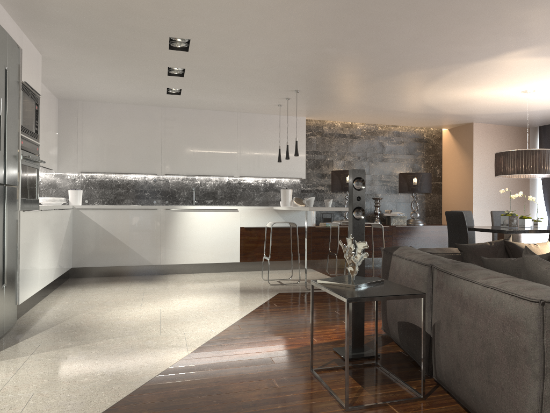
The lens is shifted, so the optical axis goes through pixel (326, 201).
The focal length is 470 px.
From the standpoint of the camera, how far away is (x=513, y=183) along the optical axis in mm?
8657

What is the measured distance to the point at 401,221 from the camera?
8373 millimetres

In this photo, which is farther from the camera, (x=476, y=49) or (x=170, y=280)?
(x=170, y=280)

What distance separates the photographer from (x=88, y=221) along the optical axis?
256 inches

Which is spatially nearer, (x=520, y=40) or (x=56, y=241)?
(x=520, y=40)

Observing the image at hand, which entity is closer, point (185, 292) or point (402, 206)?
point (185, 292)

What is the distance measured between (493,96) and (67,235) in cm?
591

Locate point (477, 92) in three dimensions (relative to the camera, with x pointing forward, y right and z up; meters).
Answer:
(6.11, 1.95, 1.41)

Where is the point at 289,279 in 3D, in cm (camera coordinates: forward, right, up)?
(649, -51, -106)

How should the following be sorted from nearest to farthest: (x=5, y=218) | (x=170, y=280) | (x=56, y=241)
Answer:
(x=5, y=218), (x=56, y=241), (x=170, y=280)

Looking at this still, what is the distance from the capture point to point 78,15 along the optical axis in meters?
3.72

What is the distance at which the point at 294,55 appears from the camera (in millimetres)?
4674

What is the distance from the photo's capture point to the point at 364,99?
6586mm

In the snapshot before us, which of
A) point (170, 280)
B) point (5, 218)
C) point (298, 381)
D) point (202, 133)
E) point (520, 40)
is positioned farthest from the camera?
point (202, 133)

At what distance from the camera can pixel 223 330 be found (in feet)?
12.6

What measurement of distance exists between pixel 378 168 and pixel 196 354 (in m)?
6.05

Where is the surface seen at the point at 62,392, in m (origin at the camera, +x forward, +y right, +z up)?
(2.55, -1.43, -1.03)

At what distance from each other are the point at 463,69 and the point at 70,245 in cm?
544

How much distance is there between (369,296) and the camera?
2.39 m

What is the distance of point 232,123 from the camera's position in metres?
7.51

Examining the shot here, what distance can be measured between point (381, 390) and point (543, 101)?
5454mm

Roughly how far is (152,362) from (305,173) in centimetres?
514

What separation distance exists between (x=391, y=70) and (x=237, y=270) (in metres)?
3.82
